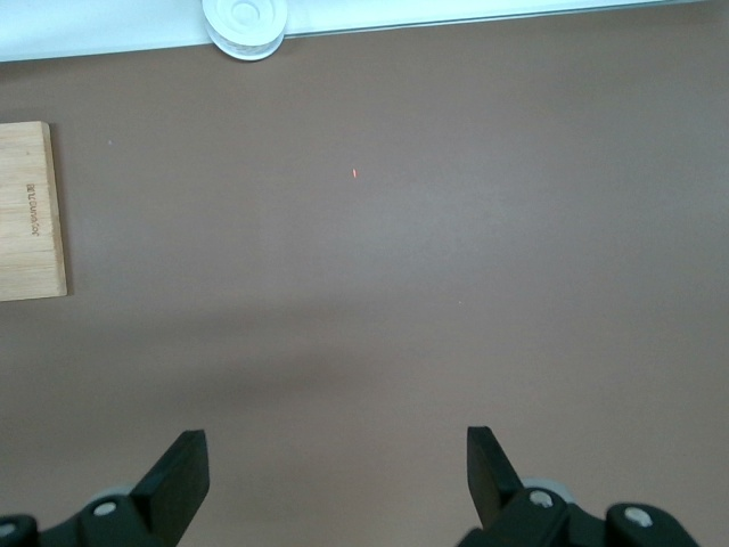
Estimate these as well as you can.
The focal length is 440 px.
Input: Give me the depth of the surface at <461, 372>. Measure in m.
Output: 0.611 metres.
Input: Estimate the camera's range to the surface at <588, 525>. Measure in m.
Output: It's 0.101 metres away.
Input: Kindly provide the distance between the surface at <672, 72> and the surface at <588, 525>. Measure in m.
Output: 0.704 metres
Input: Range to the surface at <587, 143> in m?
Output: I'd estimate 0.602 metres.
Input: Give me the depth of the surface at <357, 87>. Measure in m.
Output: Looks like 0.600 metres.
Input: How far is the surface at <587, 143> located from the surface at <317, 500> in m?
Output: About 0.623 metres, straight-line.
